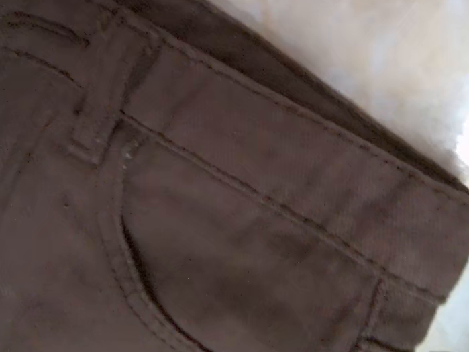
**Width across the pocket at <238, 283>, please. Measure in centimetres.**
Best guess: 6.8 cm.

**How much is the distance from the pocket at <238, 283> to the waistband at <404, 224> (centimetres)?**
They're about 6.6 cm apart.

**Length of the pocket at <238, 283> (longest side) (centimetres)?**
Best guess, 10.9 cm.

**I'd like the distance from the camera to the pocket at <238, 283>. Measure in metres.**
It's about 0.175 m away.

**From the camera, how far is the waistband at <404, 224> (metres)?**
The depth is 0.162 m.

